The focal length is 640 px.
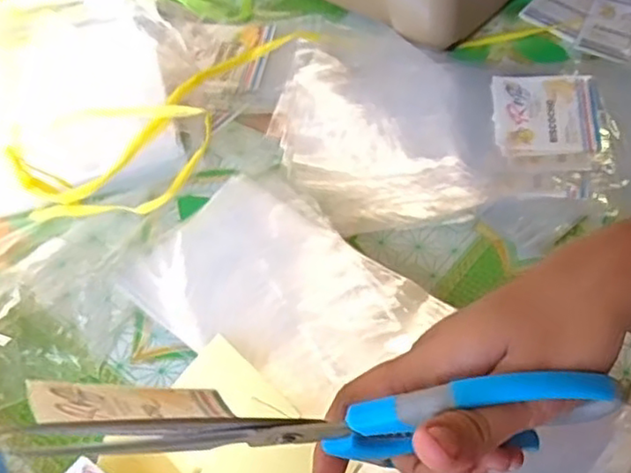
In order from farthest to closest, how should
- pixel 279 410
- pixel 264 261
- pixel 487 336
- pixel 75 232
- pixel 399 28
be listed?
pixel 399 28 > pixel 75 232 > pixel 264 261 > pixel 279 410 > pixel 487 336

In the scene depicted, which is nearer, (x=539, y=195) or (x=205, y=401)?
(x=205, y=401)

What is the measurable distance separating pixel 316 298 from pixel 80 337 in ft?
0.494

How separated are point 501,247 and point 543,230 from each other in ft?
0.101

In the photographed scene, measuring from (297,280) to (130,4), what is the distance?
0.256m

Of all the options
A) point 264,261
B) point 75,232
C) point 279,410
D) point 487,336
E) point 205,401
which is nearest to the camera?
point 487,336

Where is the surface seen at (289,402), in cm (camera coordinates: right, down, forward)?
(-1.2, 9.0, 35.1)

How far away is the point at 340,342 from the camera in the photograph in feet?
1.201

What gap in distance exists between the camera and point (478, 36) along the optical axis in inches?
21.58

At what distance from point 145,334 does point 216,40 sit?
262 mm

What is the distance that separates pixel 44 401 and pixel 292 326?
150mm

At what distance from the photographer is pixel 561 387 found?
208mm

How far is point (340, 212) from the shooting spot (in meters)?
0.450

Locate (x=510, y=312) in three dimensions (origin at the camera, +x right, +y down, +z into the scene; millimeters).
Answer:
(70, 27, 222)

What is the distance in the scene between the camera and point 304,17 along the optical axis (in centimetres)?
56.6

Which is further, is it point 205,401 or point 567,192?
point 567,192

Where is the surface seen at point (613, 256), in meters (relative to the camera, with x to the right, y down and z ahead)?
(0.112, 0.007, 0.226)

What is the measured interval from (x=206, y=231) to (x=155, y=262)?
0.036m

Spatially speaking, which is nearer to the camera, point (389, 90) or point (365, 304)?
point (365, 304)

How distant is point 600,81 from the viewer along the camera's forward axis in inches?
17.92

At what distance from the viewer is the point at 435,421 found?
20.2cm

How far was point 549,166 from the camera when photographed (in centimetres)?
43.1

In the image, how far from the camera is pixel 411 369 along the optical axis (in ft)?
0.773
